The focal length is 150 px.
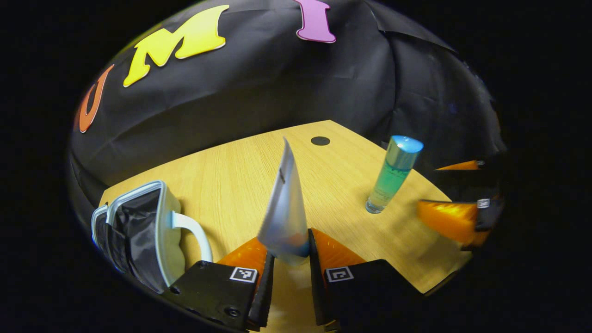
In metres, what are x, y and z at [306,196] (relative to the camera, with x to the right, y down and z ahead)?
(0.019, 0.053, 0.245)

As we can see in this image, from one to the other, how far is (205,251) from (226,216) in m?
0.09

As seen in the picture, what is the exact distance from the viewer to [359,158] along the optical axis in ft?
1.07

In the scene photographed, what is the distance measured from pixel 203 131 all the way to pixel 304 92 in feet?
1.13

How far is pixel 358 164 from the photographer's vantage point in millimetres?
308

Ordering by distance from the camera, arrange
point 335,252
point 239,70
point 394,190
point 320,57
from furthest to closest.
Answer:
point 320,57 → point 239,70 → point 394,190 → point 335,252

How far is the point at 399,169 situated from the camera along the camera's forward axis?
13.8cm

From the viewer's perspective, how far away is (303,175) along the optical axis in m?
0.29

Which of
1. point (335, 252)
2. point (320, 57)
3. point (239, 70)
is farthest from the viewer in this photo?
point (320, 57)

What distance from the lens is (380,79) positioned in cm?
39.6

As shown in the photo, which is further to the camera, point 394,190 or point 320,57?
point 320,57

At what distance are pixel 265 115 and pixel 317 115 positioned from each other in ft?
0.64

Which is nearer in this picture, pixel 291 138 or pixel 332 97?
pixel 291 138

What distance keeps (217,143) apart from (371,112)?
569mm

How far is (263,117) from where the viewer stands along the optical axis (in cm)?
42.5

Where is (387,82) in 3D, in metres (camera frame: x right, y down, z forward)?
(0.361, -0.383, 0.394)

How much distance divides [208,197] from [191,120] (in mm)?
264

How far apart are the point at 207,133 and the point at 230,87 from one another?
166 millimetres

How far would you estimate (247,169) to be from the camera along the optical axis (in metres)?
0.31

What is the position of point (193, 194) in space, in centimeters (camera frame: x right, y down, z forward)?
(-21.2, 5.9, 25.1)

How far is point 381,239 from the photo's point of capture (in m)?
0.17

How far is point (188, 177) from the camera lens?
11.58 inches

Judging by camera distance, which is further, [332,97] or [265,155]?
[332,97]
